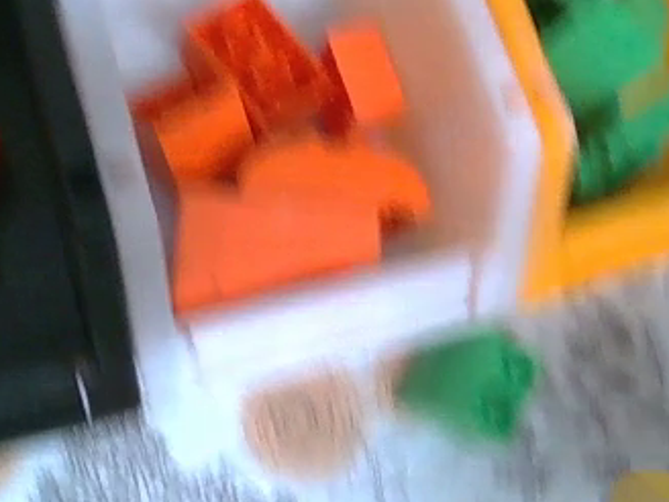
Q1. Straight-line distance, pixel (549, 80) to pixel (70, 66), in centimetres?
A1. 13 centimetres.

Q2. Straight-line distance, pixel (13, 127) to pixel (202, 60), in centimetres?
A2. 7 centimetres.

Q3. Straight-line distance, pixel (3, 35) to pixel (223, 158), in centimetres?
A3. 9 centimetres.

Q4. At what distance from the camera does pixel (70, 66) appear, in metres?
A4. 0.20 metres.

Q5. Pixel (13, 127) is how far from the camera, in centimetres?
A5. 26 centimetres.

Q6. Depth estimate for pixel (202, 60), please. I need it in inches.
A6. 10 inches.

